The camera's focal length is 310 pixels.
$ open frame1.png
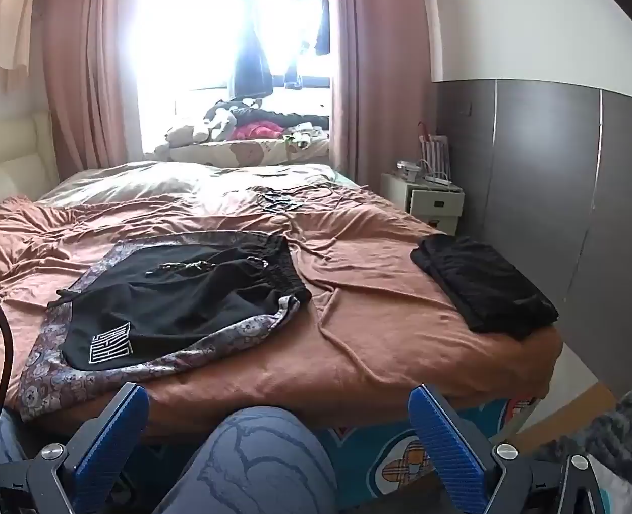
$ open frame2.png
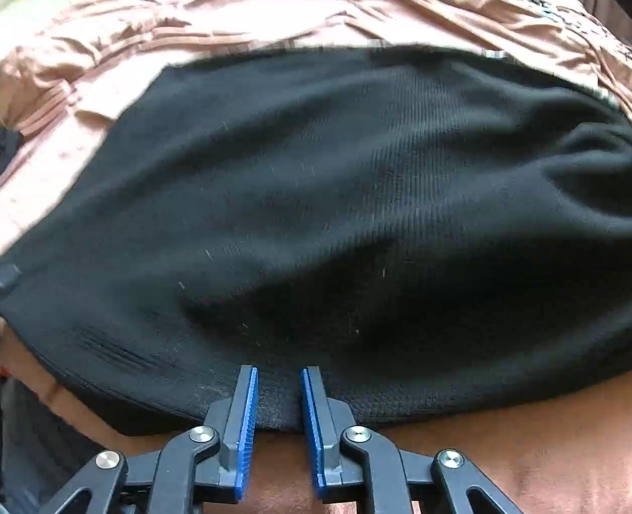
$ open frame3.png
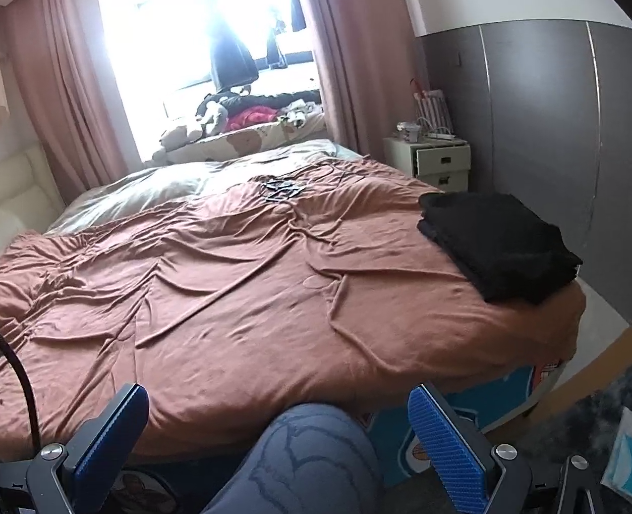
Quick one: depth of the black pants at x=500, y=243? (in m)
0.40 m
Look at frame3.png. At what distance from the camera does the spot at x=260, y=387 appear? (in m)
0.27 m
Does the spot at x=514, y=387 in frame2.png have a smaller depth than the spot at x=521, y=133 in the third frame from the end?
Yes
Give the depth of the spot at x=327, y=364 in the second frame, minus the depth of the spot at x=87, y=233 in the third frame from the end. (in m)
-0.68 m
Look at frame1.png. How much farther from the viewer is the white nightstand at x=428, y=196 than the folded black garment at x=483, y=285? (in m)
1.16 m
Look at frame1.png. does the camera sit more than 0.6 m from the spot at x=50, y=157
Yes
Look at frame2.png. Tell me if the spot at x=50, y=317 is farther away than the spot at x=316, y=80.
No
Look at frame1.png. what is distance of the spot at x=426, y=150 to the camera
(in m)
1.85 m
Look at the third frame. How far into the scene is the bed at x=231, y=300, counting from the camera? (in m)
0.41 m
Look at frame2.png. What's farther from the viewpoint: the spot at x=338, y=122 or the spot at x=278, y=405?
The spot at x=338, y=122
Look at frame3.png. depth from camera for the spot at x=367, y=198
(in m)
0.67 m
